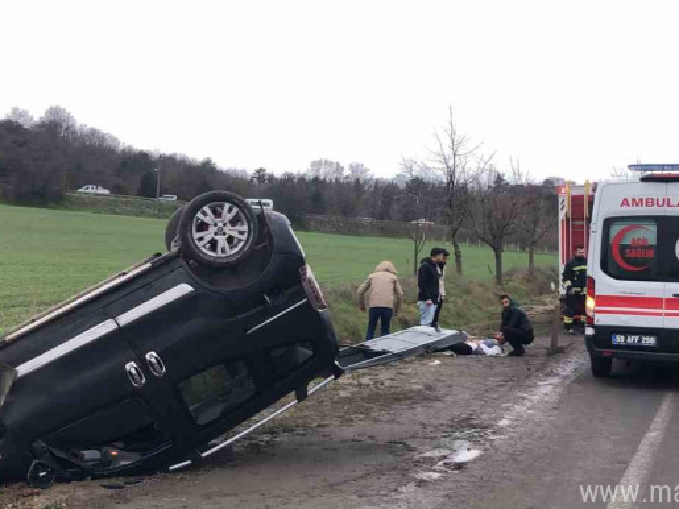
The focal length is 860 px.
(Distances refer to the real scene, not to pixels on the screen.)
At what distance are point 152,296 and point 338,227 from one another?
7061 cm

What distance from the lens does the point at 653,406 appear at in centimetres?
938

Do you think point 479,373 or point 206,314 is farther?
point 479,373

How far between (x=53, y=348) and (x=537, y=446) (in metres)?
4.01

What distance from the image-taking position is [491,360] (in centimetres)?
1291

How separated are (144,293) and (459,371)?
21.3ft

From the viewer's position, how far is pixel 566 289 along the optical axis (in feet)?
54.1

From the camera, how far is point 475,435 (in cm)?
773

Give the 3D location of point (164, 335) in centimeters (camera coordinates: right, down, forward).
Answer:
(-126, 58, 620)

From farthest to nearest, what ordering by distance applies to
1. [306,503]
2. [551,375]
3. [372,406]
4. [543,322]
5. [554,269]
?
[554,269] > [543,322] > [551,375] > [372,406] > [306,503]

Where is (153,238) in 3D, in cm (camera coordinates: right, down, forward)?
(-1277, -114, 5937)

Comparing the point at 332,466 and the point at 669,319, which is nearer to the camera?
the point at 332,466

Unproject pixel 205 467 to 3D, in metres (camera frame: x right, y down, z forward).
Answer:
(-1.05, 1.67, 6.78)

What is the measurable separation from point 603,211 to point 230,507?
273 inches

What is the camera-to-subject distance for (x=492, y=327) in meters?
18.3

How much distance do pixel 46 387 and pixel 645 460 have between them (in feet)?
15.2

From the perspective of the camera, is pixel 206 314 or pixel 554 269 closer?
pixel 206 314

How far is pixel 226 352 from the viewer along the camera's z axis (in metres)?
6.31

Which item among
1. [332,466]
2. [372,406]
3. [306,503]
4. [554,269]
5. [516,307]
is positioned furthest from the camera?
[554,269]

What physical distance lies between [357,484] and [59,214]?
2675 inches

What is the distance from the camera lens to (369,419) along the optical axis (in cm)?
854

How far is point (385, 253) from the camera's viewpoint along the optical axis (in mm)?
53935

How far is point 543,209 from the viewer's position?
34488 mm
